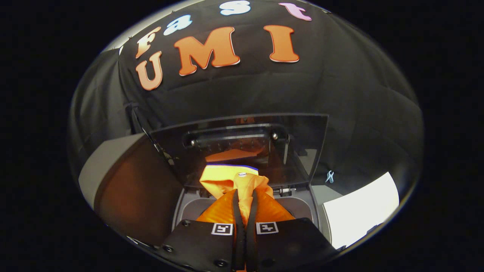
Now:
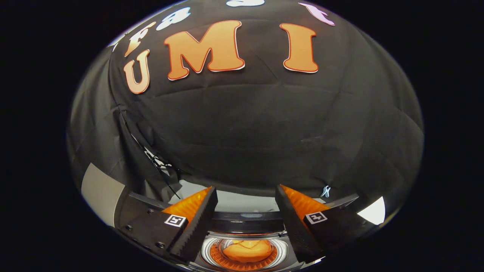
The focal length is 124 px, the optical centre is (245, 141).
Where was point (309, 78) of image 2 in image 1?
[293, 67]
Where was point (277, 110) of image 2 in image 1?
[270, 94]
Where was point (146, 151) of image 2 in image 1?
[155, 144]
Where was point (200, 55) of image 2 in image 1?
[205, 55]
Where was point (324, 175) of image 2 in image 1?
[326, 159]
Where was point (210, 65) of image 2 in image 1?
[213, 62]
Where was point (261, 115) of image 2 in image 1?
[257, 99]
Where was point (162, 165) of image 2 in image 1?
[170, 158]
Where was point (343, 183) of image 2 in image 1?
[345, 166]
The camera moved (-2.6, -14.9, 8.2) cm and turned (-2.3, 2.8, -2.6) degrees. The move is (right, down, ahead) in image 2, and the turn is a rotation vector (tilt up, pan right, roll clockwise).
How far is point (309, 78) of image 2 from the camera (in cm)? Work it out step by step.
In image 1: (293, 67)
Lens distortion: too large to triangulate
Depth ≈ 40.4 cm
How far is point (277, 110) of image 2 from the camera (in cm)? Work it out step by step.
In image 1: (270, 94)
Lens distortion: too large to triangulate
Depth ≈ 52.5 cm
